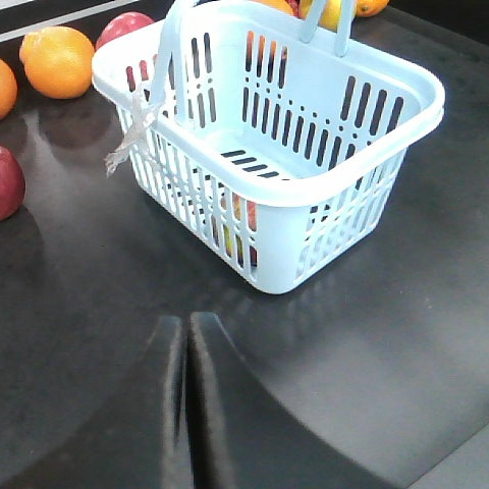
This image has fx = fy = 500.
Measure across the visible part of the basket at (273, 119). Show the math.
True size ≈ 27.6 cm
Endpoints: (155, 23), (382, 208)
Size in the image = √((382 - 155)² + (208 - 23)²) = 293 px
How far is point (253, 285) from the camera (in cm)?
44.5
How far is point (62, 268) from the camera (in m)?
0.49
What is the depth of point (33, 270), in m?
0.49
